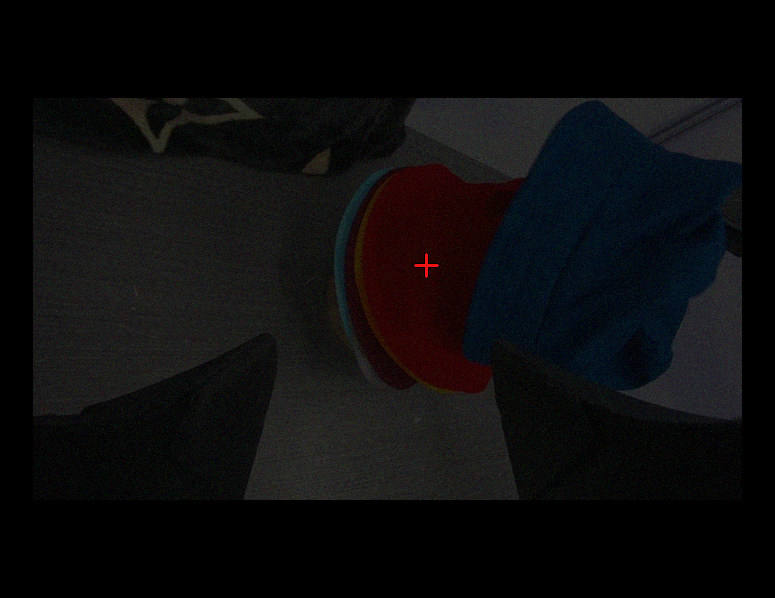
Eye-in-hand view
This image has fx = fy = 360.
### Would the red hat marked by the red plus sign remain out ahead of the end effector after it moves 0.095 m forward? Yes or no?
Yes.

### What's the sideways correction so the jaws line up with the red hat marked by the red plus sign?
Right 0.036 m.

